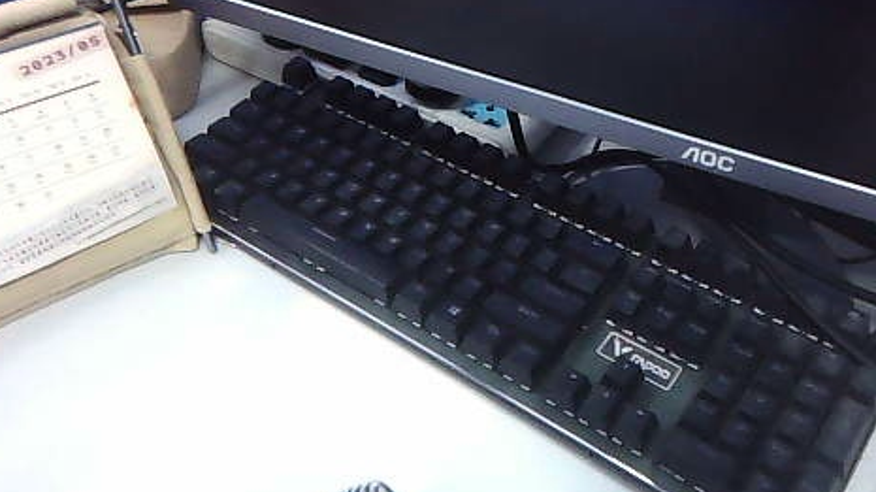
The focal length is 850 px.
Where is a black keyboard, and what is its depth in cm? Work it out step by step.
Location: (513, 272)
Edges: (197, 136), (857, 458)
Span in the image = √((857 - 197)² + (458 - 136)²) = 734 px
True span ≈ 42.7 cm
Depth = focal length · true span / span in the image = 850 · 42.7 / 734 = 49.4 cm
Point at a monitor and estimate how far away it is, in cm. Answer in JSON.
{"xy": [844, 4], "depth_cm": 33.3}
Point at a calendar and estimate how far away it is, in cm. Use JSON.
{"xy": [36, 163], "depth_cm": 45.8}
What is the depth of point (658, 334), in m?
0.444
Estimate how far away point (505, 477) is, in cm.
43.3
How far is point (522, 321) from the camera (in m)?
0.450
